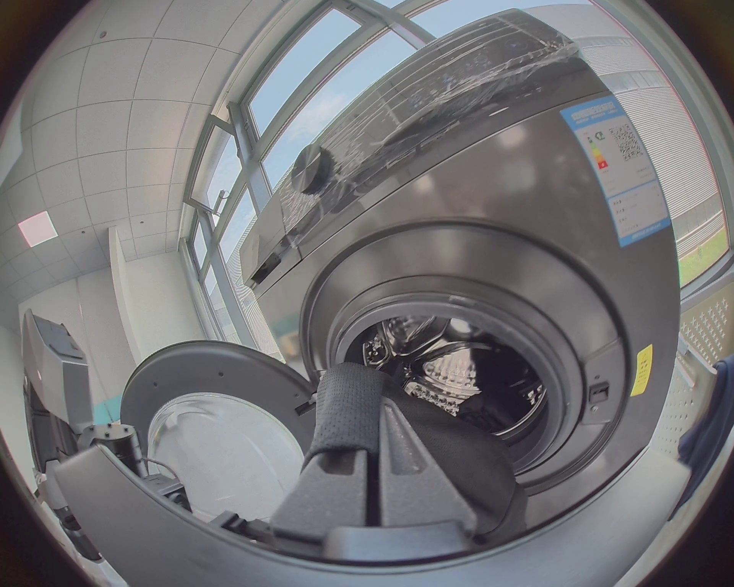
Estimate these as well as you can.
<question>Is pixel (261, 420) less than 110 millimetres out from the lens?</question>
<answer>No</answer>
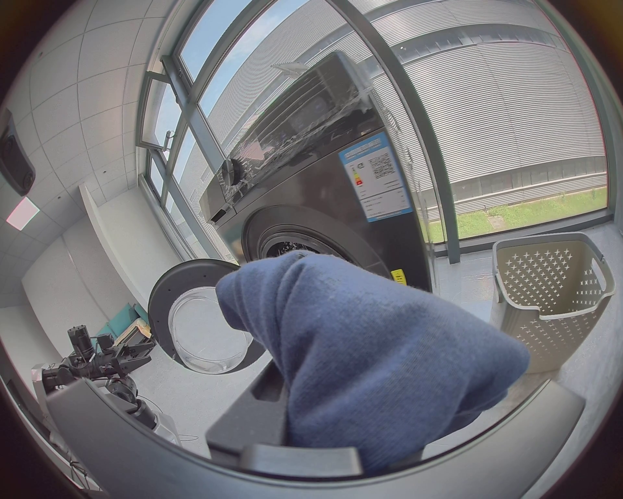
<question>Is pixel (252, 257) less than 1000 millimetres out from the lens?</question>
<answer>Yes</answer>
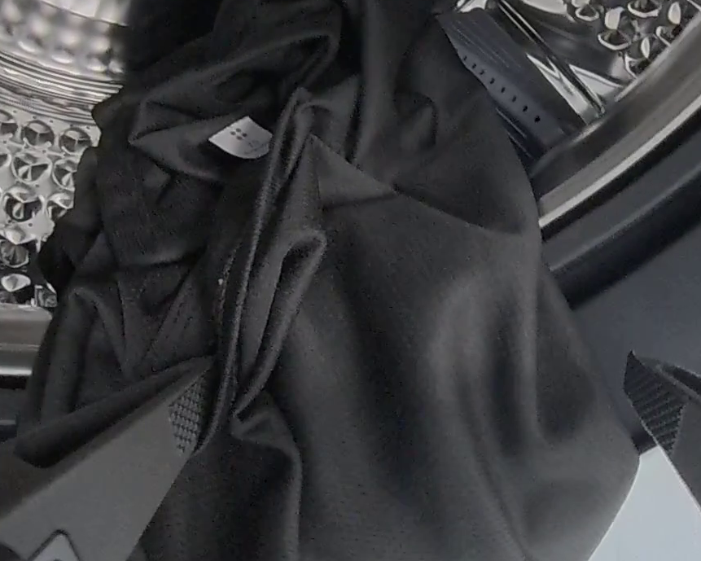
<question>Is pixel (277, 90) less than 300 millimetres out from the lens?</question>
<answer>Yes</answer>
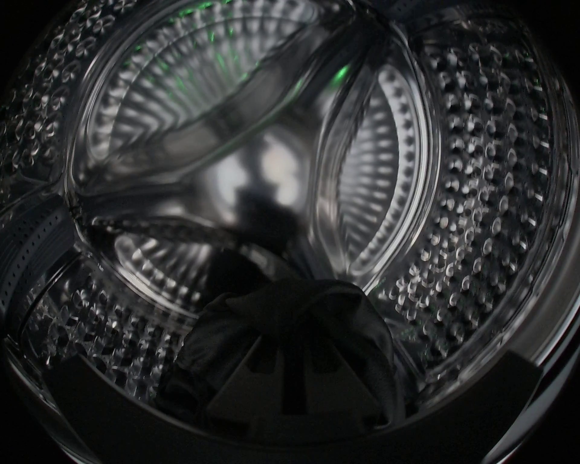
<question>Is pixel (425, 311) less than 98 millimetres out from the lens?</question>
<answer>No</answer>
